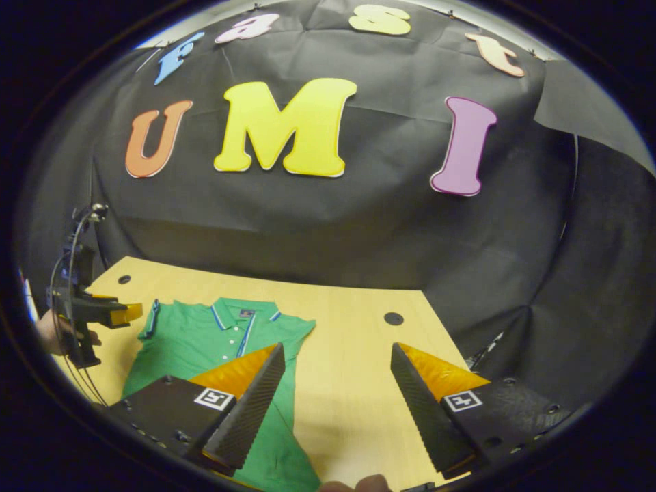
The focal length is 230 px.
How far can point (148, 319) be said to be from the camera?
0.380 m

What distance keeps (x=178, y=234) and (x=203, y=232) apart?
104mm

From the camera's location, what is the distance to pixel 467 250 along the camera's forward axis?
0.548m

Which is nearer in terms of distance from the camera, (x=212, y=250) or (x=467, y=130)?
(x=467, y=130)

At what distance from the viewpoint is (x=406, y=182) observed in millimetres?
484

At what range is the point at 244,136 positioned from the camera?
471 millimetres

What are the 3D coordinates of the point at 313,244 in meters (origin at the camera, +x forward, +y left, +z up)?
(0.572, 0.035, 0.004)

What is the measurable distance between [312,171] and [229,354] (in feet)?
1.558

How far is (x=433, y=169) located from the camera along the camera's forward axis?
1.514 feet

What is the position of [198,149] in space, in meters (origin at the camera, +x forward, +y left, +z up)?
(0.487, 0.351, 0.309)

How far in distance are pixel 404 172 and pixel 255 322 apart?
0.509m

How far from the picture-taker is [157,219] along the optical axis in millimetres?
554

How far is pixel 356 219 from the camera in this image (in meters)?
0.534

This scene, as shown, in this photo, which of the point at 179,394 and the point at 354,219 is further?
the point at 354,219

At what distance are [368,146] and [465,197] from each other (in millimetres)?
281

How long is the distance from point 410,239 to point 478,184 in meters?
0.251

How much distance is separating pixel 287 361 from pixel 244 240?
1.201 ft

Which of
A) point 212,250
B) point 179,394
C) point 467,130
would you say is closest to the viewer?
point 179,394

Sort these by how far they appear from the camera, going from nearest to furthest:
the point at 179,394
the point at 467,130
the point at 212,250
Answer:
1. the point at 179,394
2. the point at 467,130
3. the point at 212,250

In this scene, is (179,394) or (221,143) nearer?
(179,394)

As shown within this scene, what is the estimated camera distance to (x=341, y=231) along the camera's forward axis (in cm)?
55.0

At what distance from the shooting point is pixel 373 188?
1.628 feet

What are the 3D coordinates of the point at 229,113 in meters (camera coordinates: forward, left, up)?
(0.453, 0.259, 0.406)
